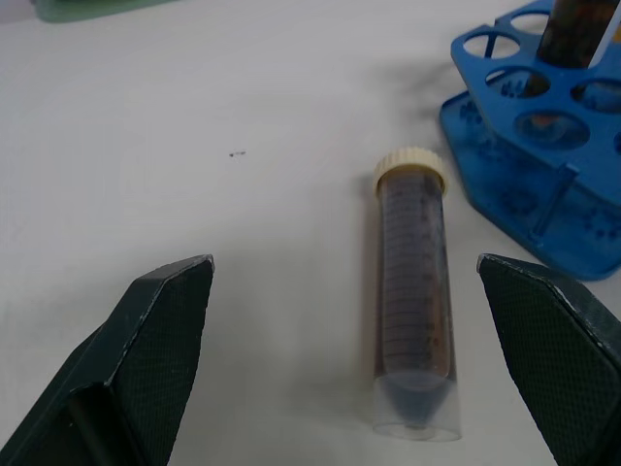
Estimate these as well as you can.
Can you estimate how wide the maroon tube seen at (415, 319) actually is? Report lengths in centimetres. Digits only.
2.6

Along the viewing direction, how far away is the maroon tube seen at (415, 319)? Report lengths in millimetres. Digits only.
129

